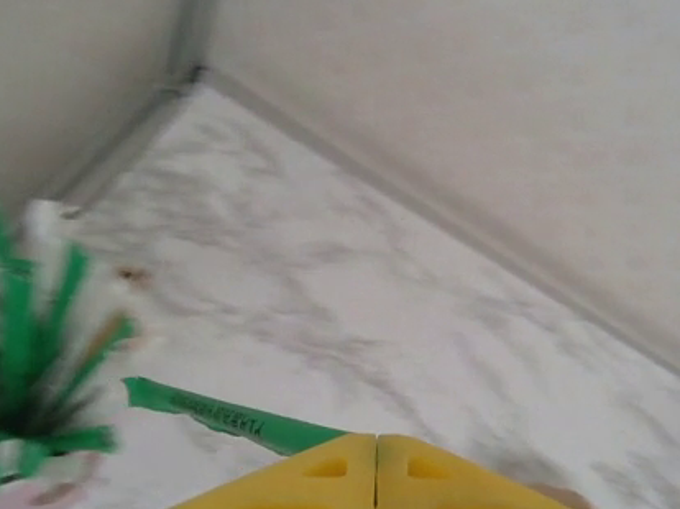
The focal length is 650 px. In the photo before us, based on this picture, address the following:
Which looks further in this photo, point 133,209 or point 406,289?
point 406,289

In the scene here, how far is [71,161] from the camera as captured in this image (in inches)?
24.23

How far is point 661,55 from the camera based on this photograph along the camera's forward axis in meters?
0.515

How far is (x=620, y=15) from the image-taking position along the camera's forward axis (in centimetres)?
50.8

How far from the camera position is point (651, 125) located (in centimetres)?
56.0

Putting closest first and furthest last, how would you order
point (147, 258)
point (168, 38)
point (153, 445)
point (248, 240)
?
1. point (153, 445)
2. point (147, 258)
3. point (248, 240)
4. point (168, 38)

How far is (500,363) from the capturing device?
2.164 ft

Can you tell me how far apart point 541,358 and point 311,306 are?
0.857ft

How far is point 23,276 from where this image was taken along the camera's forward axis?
12.25 inches

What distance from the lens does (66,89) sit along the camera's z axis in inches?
21.45

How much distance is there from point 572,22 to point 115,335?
43.7 cm

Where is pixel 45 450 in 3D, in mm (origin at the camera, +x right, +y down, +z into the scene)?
(-129, 86, 285)

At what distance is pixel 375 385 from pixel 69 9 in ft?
1.296

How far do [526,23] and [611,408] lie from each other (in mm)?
414

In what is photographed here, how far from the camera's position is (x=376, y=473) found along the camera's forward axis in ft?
0.252

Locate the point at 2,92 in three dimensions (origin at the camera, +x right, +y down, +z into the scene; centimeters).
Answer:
(-23.6, -11.3, 46.2)

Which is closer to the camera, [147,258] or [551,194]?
[147,258]

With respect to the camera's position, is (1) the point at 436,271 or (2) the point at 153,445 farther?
(1) the point at 436,271

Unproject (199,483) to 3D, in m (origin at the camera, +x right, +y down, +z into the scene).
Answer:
(-0.108, 0.178, 0.500)

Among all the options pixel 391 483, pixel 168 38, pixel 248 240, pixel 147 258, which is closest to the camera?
pixel 391 483

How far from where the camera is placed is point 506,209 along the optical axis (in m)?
0.707

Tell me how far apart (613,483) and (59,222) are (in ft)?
1.882

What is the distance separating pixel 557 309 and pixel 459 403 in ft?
0.627
